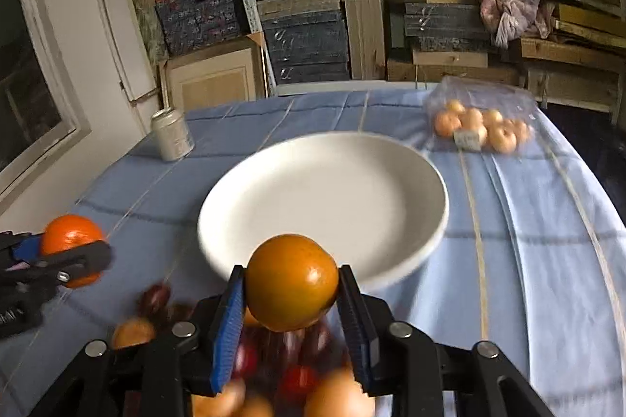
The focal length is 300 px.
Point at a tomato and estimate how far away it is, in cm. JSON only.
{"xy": [299, 380], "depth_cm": 16.7}
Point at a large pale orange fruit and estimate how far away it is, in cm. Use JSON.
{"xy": [291, 278], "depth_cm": 10.4}
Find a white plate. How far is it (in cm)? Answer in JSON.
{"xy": [366, 195], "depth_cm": 32.8}
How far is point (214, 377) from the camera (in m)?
0.07
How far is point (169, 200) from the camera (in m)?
0.42
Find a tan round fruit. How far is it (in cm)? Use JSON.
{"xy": [339, 413], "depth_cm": 13.9}
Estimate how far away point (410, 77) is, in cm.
116.7
